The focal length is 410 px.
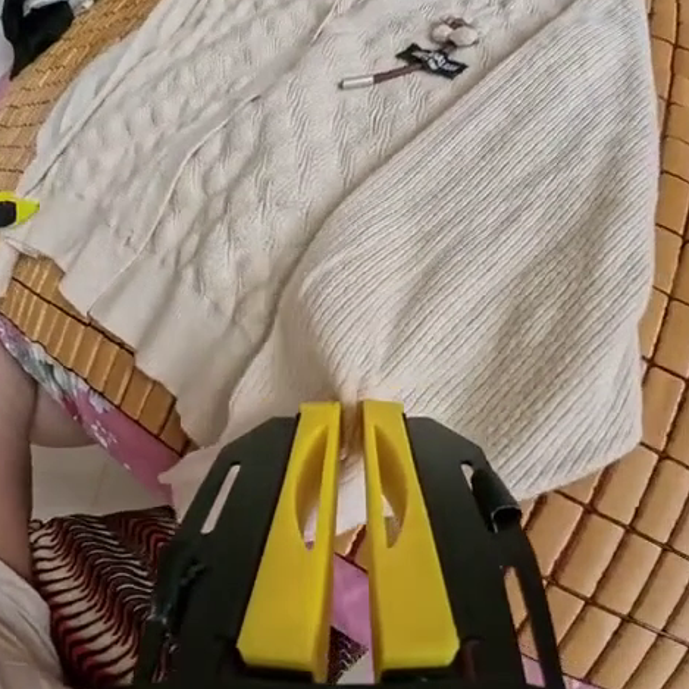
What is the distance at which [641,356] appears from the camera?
7.88 inches

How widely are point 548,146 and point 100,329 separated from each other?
0.36 meters

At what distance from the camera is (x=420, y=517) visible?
77 mm

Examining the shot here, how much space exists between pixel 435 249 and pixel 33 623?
0.47 metres

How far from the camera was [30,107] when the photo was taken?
55.5 centimetres

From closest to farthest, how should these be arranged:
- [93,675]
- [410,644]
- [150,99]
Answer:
[410,644] → [93,675] → [150,99]

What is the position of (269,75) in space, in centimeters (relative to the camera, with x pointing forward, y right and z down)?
(32.5, -6.5, -23.9)

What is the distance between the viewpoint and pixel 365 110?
11.22 inches

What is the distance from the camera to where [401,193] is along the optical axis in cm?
23.9

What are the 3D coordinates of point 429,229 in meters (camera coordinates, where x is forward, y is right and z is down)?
(0.229, 0.048, -0.066)

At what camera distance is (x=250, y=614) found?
0.06 m

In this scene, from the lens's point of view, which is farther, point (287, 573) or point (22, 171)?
point (22, 171)

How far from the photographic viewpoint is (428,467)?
0.295 ft

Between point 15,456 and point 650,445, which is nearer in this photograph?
point 650,445

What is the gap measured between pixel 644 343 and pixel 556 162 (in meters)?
0.12

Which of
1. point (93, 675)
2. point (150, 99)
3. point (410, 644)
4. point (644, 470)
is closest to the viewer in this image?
point (410, 644)

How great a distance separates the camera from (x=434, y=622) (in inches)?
2.22

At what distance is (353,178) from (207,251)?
11.4cm

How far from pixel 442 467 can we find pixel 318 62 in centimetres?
34.8

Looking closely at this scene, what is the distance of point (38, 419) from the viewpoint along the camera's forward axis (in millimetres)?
473

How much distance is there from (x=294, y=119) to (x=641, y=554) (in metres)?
0.37

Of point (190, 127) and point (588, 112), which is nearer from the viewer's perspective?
point (588, 112)

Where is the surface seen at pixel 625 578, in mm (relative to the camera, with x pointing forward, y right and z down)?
(171, 156, 123)
